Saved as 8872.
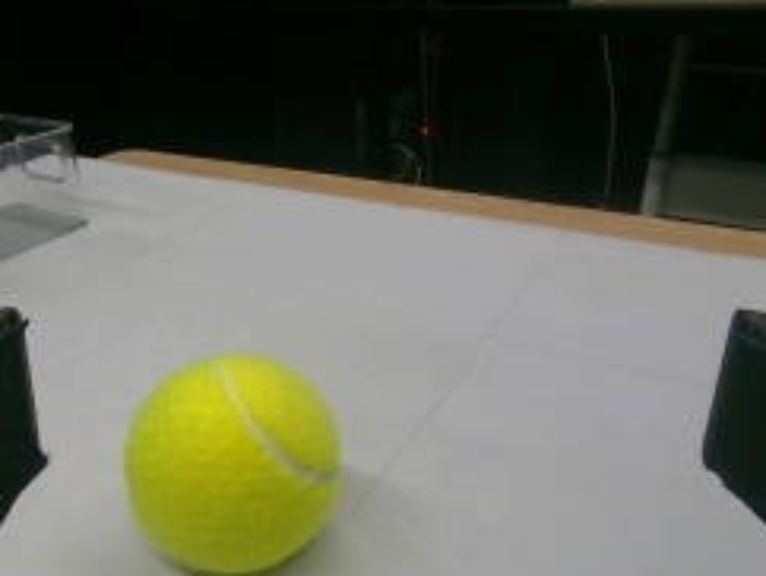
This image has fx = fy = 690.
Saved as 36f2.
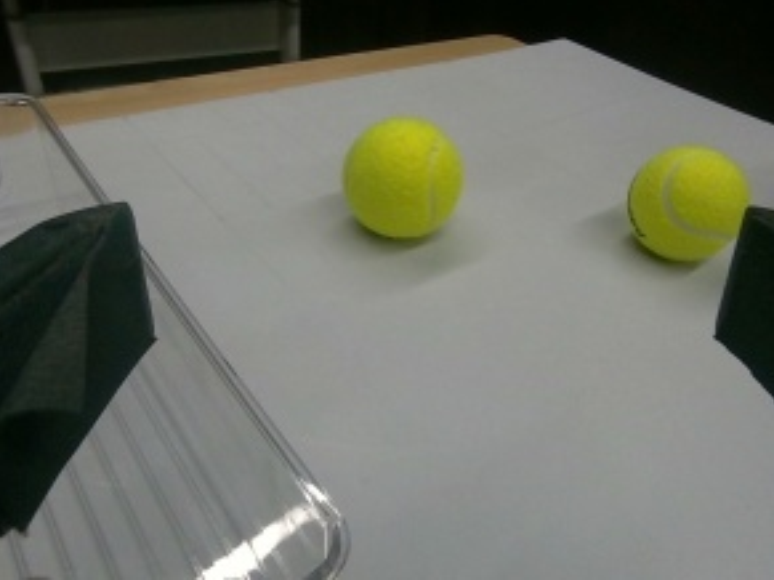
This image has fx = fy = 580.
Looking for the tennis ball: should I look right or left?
Right
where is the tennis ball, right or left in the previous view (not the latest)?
Left
